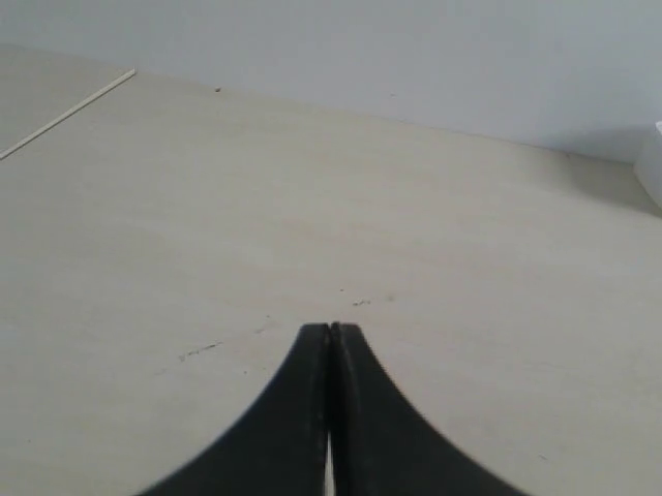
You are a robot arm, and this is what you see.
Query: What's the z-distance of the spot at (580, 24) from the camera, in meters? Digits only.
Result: 0.552
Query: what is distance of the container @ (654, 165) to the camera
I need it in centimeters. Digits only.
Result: 58.0
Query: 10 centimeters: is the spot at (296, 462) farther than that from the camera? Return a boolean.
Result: false
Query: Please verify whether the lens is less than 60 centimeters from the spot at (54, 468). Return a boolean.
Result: true
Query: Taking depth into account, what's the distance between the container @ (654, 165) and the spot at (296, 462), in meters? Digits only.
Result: 0.642
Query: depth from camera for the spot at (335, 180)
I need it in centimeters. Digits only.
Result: 51.1
